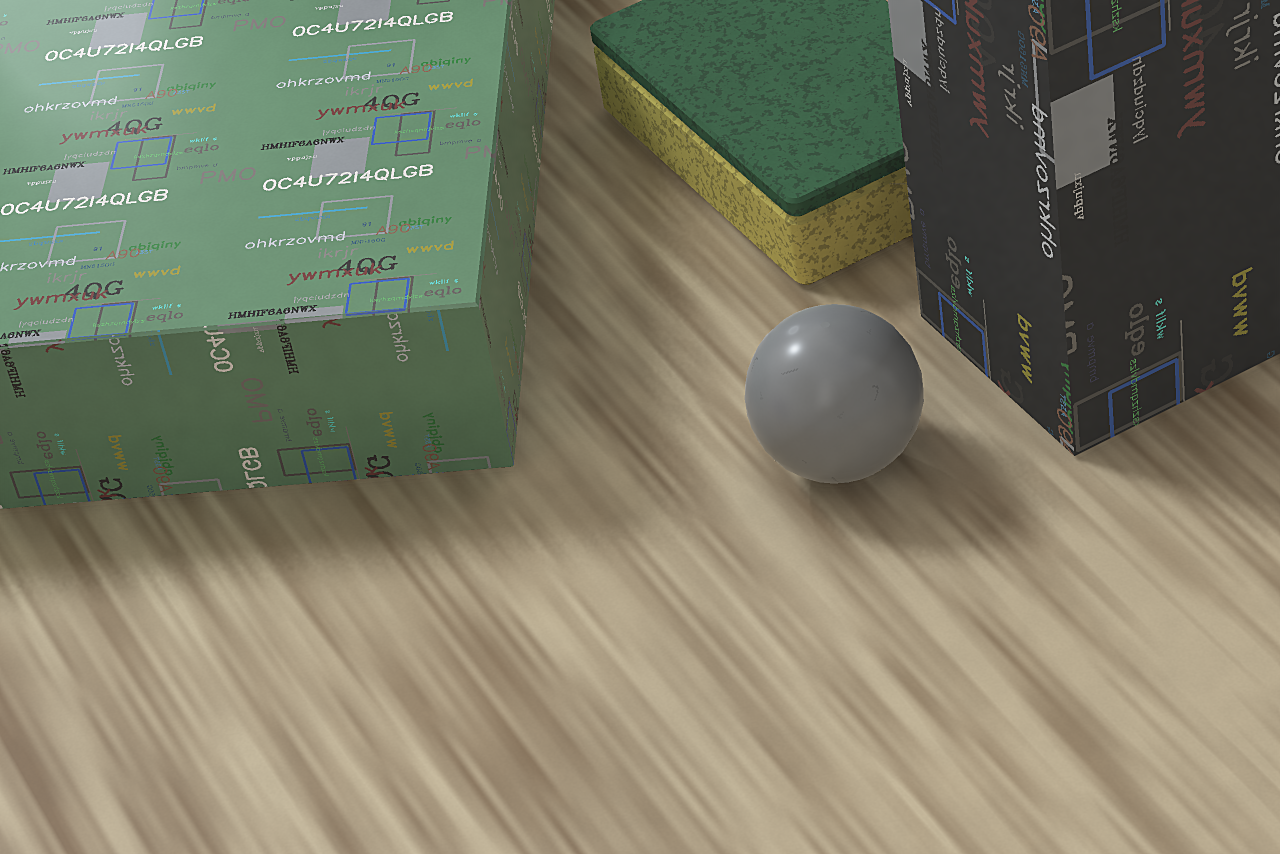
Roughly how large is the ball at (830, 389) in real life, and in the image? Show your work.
True span ≈ 4.2 cm
Endpoints: (771, 330), (897, 456)
Span in the image = sqrt((897 - 771)^2 + (456 - 330)^2) = 178 px
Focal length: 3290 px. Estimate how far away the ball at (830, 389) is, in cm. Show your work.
Distance from the camera = focal length * true span / span in the image = 3290 * 4.2 / 178 = 77.6 cm
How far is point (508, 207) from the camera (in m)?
0.84
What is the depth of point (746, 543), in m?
0.78
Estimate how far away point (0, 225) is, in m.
0.83
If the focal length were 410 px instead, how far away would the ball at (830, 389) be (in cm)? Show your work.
Distance from the camera = focal length * true span / span in the image = 410 * 4.2 / 178 = 9.7 cm
